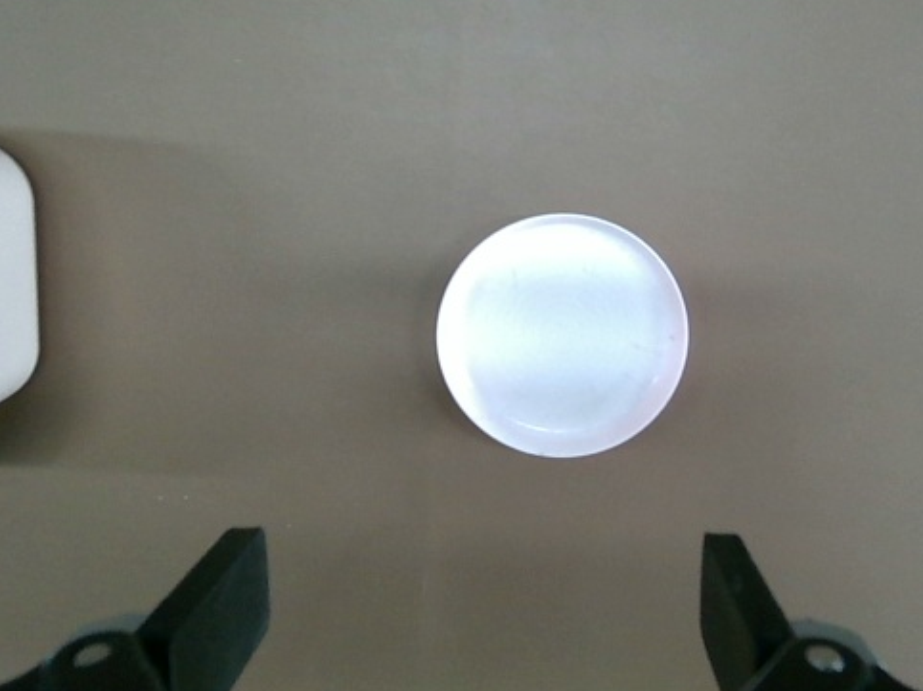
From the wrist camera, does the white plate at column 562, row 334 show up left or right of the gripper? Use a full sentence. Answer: The white plate at column 562, row 334 is positioned to the gripper's right.
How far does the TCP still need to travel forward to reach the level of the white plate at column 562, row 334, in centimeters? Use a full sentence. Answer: Measured along the approach axis, the fingertips are short of the white plate at column 562, row 334 by 39.7 cm.
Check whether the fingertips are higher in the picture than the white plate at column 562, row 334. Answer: No.
